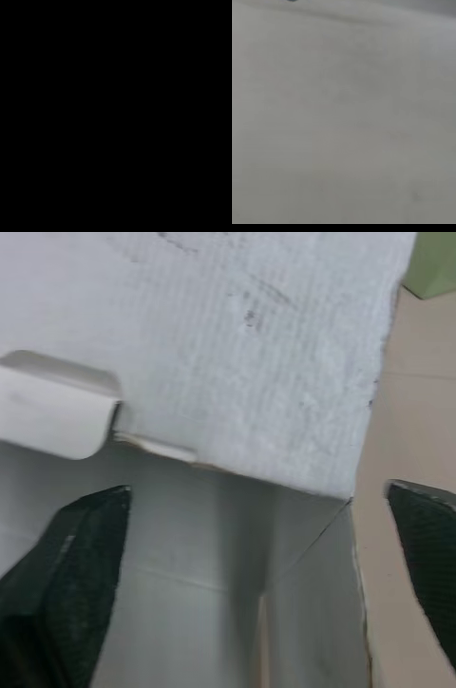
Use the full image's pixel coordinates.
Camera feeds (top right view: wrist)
The camera is separated from the spot at pixel column 411, row 33 by 31.6 centimeters.
The camera is separated from the spot at pixel column 381, row 175 by 21.2 centimeters.
The camera is separated from the spot at pixel column 266, row 9 by 31.4 centimeters.
